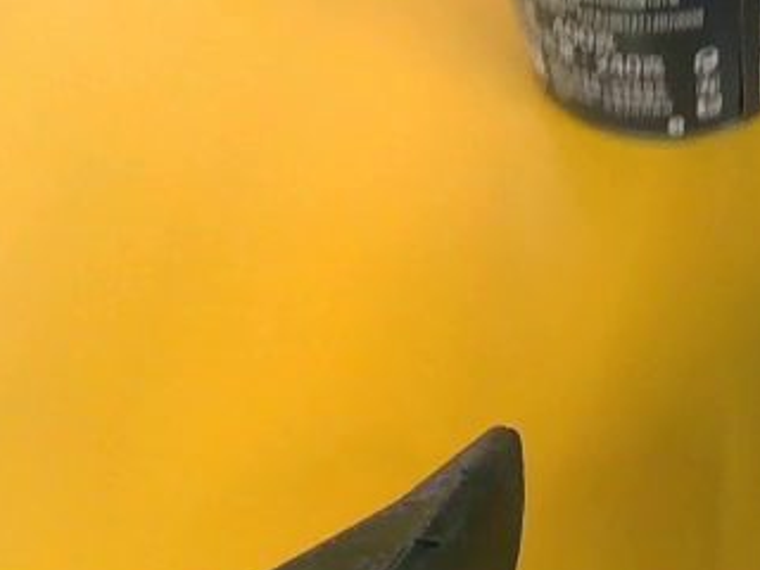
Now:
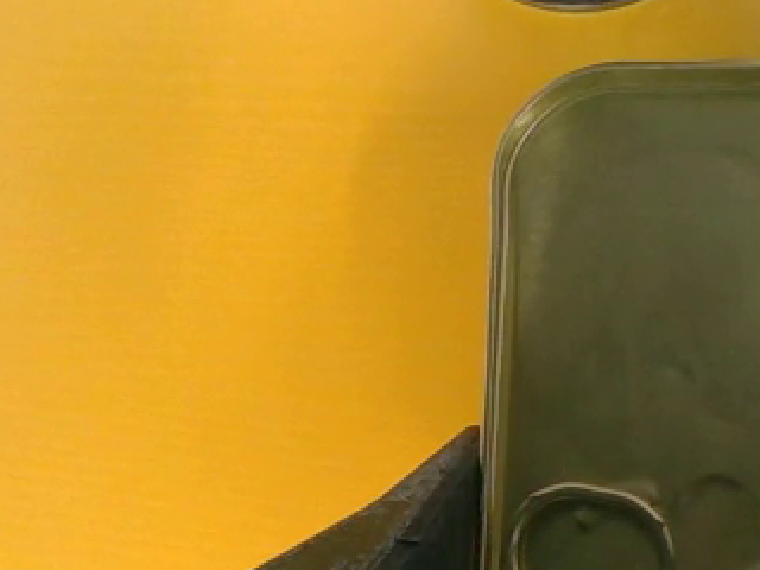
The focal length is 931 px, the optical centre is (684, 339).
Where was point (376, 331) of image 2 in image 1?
[452, 402]
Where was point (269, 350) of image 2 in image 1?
[347, 416]
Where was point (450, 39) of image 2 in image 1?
[541, 160]
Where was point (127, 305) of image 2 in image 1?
[216, 371]
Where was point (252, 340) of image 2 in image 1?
[332, 407]
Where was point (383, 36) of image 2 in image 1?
[482, 156]
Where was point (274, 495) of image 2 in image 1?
hidden
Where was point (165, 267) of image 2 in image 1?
[257, 338]
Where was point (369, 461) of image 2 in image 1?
hidden
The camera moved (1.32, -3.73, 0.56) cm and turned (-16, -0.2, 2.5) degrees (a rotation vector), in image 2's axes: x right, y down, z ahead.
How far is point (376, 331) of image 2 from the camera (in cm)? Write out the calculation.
Same point in image 1: (452, 402)
Lens distortion: small
Corrected for the turn = (452, 402) rotated by (16, 0.2, -2.5) degrees = (448, 149)
Shift in y = 149 - 331 = -182 px
Pixels from centre = 149 - 339 = -190 px
Depth = (focal length · move down - pixels from centre · move ahead) / shift = (931 · (-3.73) - (-190) · 0.56) / (-182) = (-3472.63 - (-106.4)) / (-182) = -3366.23 / (-182) = 18.5 cm
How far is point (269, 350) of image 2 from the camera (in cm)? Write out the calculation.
Same point in image 1: (347, 416)
Lens distortion: small
Corrected for the turn = (347, 416) rotated by (16, 0.2, -2.5) degrees = (344, 169)
Shift in y = 169 - 350 = -181 px
Pixels from centre = 169 - 339 = -170 px
Depth = (focal length · move down - pixels from centre · move ahead) / shift = (931 · (-3.73) - (-170) · 0.56) / (-181) = (-3472.63 - (-95.2)) / (-181) = -3377.43 / (-181) = 18.7 cm
